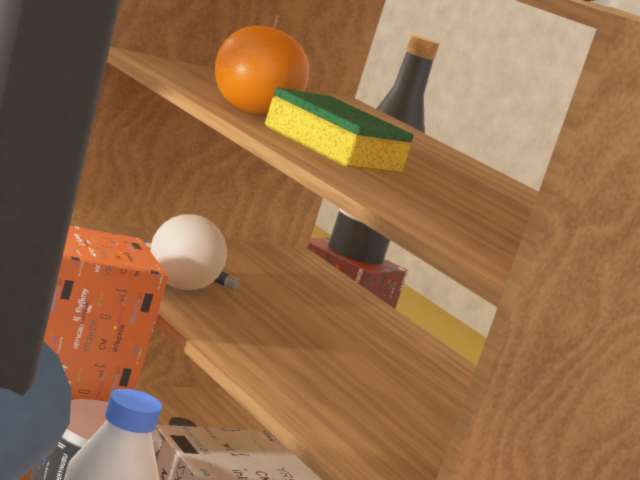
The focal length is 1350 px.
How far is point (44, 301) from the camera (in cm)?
67.6
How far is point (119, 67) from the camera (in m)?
1.023
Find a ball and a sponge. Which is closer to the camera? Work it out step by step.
Ball: pixel (189, 251), depth ≈ 97.7 cm
Sponge: pixel (339, 130), depth ≈ 87.5 cm
Compare the depths: 87.5 < 97.7
Closer to the camera: sponge
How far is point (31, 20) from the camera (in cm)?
62.2
